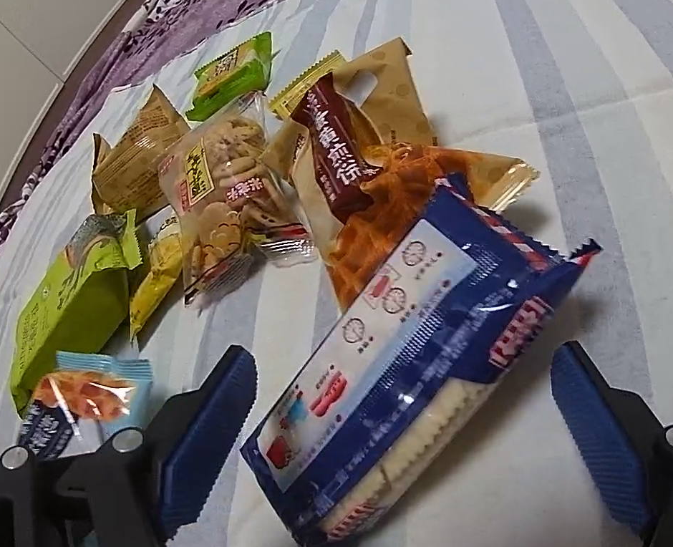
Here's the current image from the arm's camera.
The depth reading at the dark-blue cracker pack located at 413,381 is 10.3 cm.
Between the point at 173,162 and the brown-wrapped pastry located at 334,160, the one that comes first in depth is the brown-wrapped pastry located at 334,160.
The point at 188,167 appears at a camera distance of 20.3 cm.
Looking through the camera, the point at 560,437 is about 10.4 cm away.
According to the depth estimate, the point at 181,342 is 21.0 cm from the camera.
